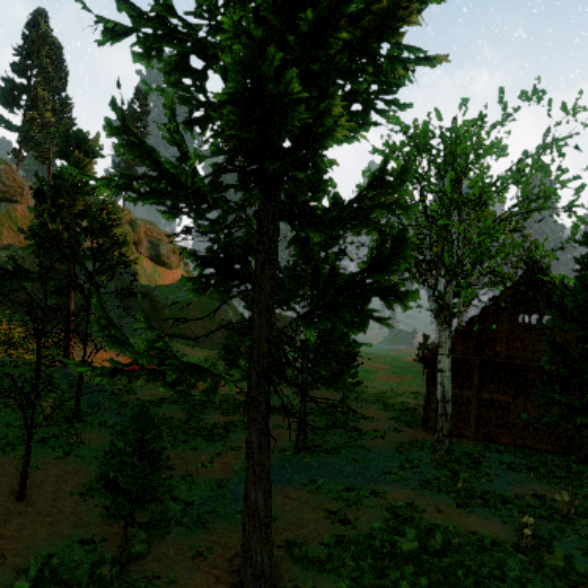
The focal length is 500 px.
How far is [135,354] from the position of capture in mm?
9124

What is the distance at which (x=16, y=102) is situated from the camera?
43.9 m

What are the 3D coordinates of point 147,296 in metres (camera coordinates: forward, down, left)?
(41.24, 0.18, 12.17)

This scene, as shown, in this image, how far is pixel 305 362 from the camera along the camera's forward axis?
18.7 meters

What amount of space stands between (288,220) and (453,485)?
1049cm

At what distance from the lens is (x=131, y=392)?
24.5 m

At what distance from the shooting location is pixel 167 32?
996 cm

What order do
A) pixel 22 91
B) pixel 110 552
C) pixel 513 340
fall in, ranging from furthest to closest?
1. pixel 22 91
2. pixel 513 340
3. pixel 110 552

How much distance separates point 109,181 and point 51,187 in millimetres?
17026

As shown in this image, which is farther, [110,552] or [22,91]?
[22,91]

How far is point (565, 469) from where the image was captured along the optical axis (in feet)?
61.6

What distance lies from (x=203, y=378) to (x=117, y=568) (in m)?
5.16

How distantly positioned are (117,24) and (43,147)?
42.0 meters

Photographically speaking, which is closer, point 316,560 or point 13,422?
point 316,560

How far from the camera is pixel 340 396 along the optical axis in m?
32.6

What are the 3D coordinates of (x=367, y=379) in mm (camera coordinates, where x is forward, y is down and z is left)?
(42487, 7206, -6095)

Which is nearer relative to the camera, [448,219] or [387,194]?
[387,194]

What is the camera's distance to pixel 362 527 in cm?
1343

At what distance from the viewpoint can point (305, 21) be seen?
318 inches

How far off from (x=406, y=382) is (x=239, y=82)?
3747 centimetres

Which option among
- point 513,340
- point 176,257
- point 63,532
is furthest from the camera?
point 176,257

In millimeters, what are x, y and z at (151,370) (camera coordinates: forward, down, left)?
(10746, 1634, 3069)

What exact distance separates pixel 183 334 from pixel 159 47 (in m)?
29.8
